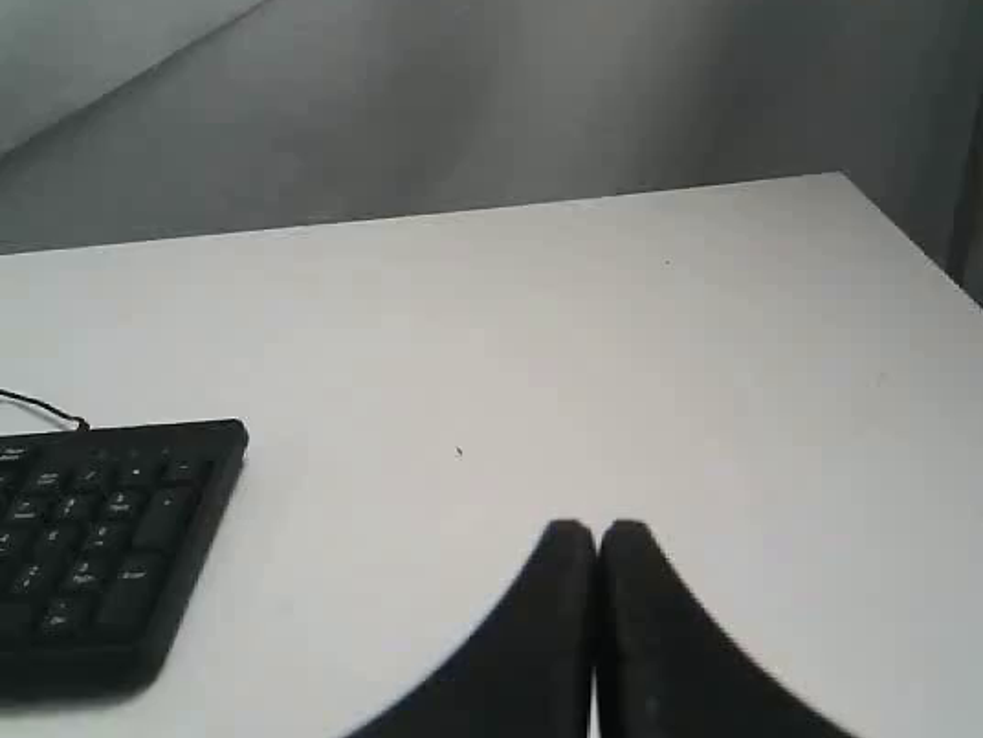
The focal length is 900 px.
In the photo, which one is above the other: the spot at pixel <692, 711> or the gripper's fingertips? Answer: the gripper's fingertips
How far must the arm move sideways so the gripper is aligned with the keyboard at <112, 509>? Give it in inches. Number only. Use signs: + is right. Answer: -7.5
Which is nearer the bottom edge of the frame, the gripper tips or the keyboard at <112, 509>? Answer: the gripper tips
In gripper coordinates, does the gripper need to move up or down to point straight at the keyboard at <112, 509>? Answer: down
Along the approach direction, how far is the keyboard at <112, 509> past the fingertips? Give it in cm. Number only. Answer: 23.1
